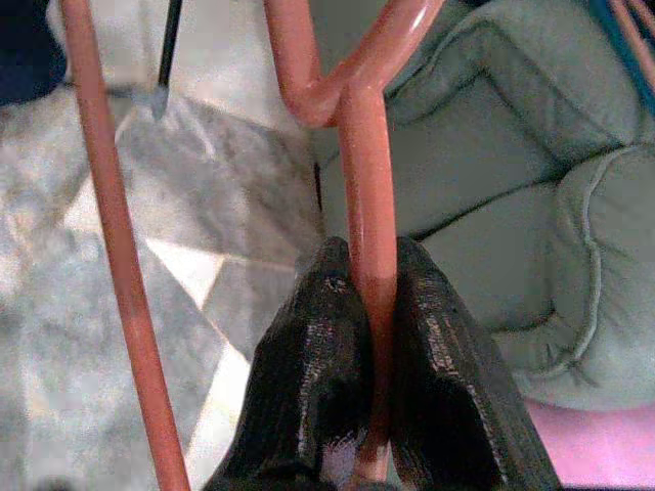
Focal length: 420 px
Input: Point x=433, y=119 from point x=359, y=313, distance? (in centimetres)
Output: ~59.4 centimeters
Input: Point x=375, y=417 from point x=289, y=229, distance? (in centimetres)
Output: ~80.7 centimeters
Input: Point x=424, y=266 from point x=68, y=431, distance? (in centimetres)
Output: ~68.7 centimeters
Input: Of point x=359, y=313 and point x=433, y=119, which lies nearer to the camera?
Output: Point x=359, y=313
